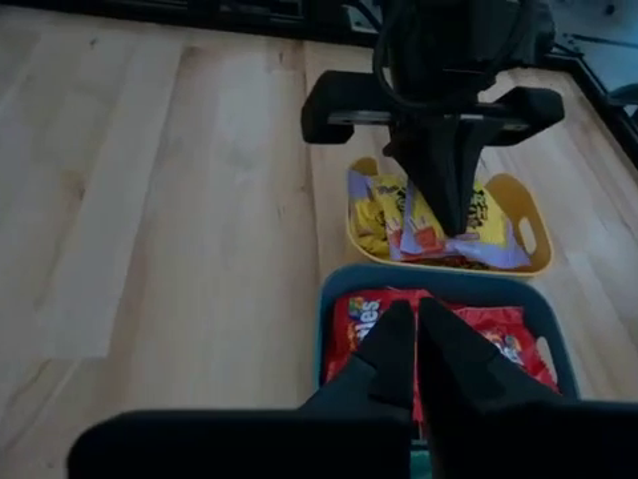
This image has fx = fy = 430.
Straight-line distance, point x=580, y=201 to point x=7, y=209 (centimetres)? Answer in JSON.
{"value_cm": 51.1}

Please determine how far apart point x=130, y=55 and point x=43, y=204 are. I need it in centimetres. Answer in JSON.
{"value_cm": 21.3}

Compute the norm of the vector from point x=573, y=212 to point x=538, y=269. I need it in centimetres. Answer in JSON.
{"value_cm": 16.8}

What's the extra depth of point x=130, y=55 beyond point x=7, y=209 (centimetres)? Answer in JSON.
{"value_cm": 13.6}

is point x=43, y=204 more distant from the lens than point x=334, y=355
Answer in JSON.
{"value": true}

closer to camera: point x=538, y=269 or point x=580, y=201? Answer in JSON.
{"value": "point x=538, y=269"}

